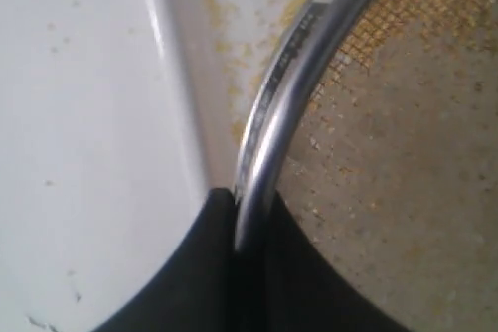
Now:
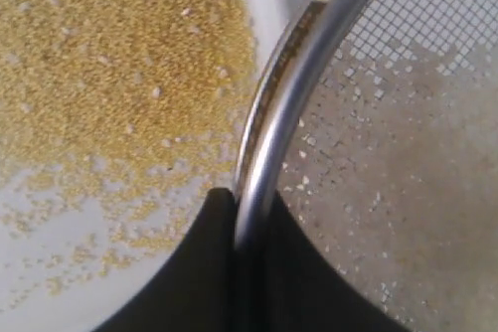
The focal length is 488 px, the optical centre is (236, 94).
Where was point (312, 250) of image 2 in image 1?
on the gripper
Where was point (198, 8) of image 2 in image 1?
out of view
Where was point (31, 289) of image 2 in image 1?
out of view
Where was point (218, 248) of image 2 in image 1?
on the gripper
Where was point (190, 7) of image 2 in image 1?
out of view
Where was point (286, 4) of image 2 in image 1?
out of view
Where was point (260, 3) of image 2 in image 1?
out of view
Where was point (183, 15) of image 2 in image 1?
out of view
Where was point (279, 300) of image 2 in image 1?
on the gripper
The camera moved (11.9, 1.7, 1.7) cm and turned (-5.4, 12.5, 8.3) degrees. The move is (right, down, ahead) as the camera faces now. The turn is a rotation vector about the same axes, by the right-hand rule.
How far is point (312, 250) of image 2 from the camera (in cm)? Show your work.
Same point in image 1: it moves with the camera, so can't triangulate
Depth by eye ≈ 8.7 cm
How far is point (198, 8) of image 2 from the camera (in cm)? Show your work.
Same point in image 1: out of view, so can't triangulate
Depth by eye ≈ 20.4 cm
